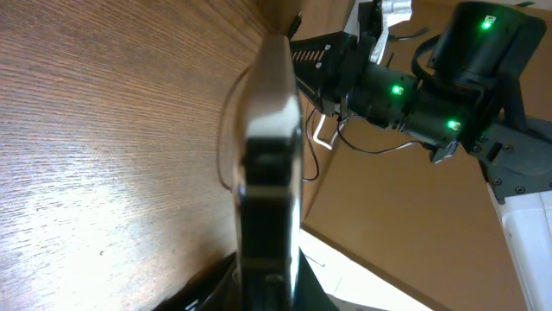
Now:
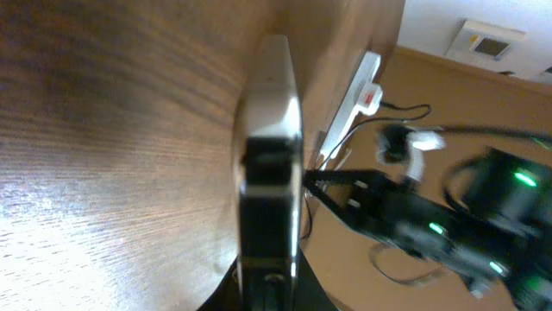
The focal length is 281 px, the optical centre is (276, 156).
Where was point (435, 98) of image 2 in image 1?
hidden
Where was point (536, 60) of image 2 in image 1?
out of view
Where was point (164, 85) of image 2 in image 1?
out of view
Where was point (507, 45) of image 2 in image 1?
out of view
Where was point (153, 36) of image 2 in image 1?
out of view
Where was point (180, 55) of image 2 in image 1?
out of view
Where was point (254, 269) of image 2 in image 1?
on the gripper
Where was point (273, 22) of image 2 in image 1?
out of view
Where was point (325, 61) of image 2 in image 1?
out of view
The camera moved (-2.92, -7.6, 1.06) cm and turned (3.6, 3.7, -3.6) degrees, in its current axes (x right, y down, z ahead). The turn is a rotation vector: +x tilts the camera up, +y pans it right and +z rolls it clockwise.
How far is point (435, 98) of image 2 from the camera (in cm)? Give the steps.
Match in image 1: hidden, so can't triangulate
Estimated depth ≈ 84.7 cm
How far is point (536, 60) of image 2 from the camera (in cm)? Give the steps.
Match in image 1: out of view, so can't triangulate
Estimated depth ≈ 67.8 cm
